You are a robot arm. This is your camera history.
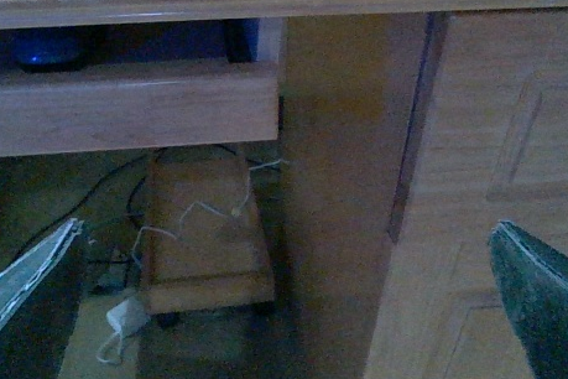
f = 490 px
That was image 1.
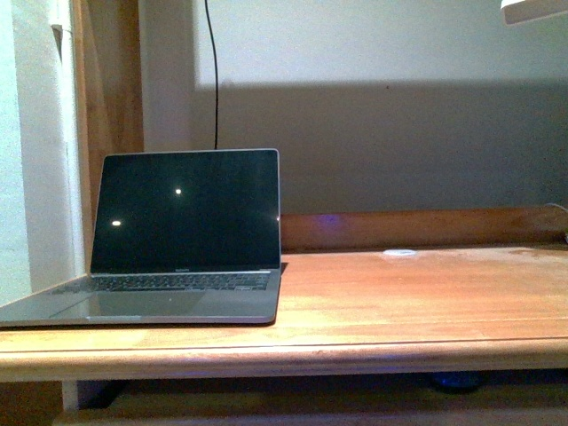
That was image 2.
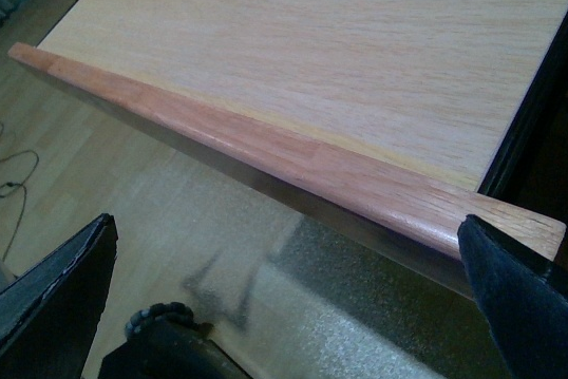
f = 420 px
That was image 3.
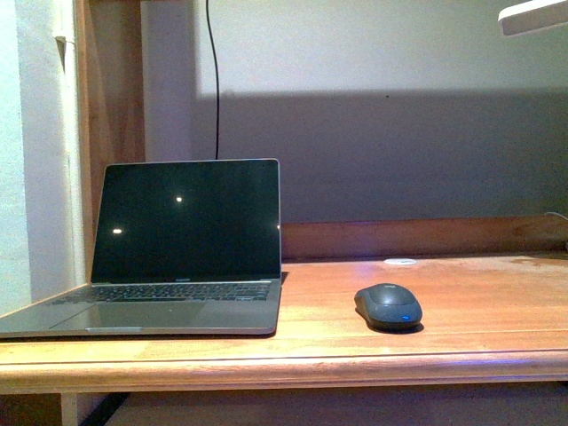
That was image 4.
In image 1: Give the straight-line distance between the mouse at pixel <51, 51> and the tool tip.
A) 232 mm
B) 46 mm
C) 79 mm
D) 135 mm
A

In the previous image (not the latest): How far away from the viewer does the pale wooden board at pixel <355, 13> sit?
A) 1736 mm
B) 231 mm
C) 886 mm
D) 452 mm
B

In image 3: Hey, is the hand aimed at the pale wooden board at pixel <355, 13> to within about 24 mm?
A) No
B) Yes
A

